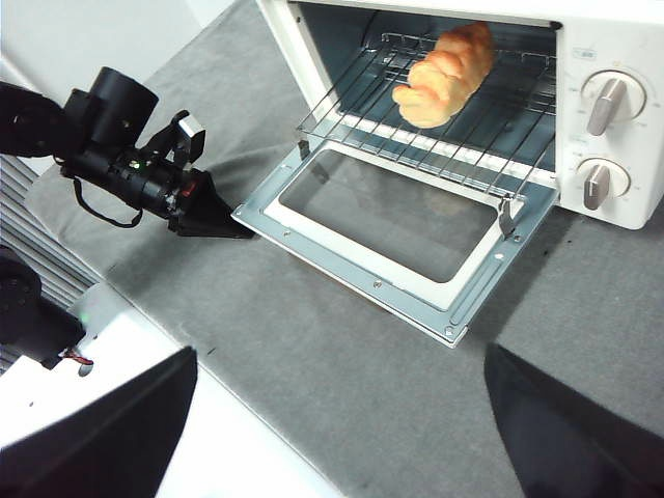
**Which of the two, point [494, 400] or the oven located at [612, 53], is further from the camera?**
the oven located at [612, 53]

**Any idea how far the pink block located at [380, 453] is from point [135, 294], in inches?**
This image doesn't seem to have a pink block in it.

**Please tell me the depth of point [219, 459] as seen from the camera. (Unit: inches)**
15.9 inches

